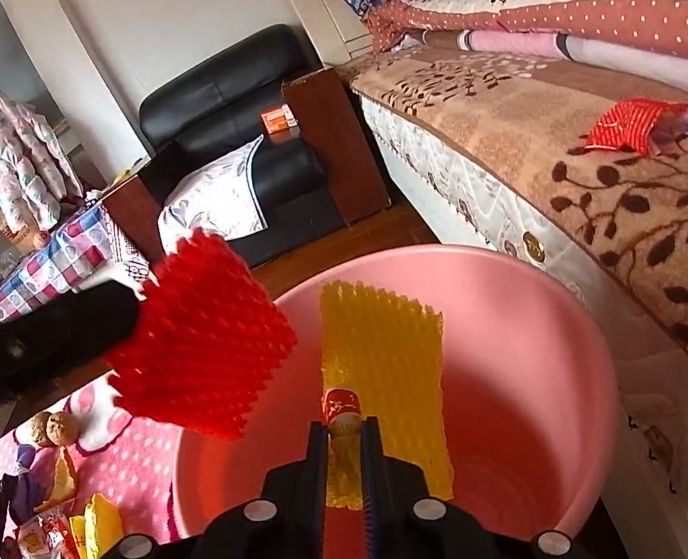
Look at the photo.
- Point column 444, row 330 or point column 352, row 195: which one is farther away from the camera?
= point column 352, row 195
- Please give distance of the red sleeve near column 202, row 348 from the pink plastic bucket near column 552, row 355. Measure in inches. Roughly is fine. Leave out the unit.
= 7
- Where along the depth axis is the pink plastic bucket near column 552, row 355, counting from the camera? Measure in inches. Roughly is fine. Leave out the unit.
= 8
- Quick one: depth of point column 179, row 367? Measure in inches. Roughly is fine. Leave out the unit.
= 4
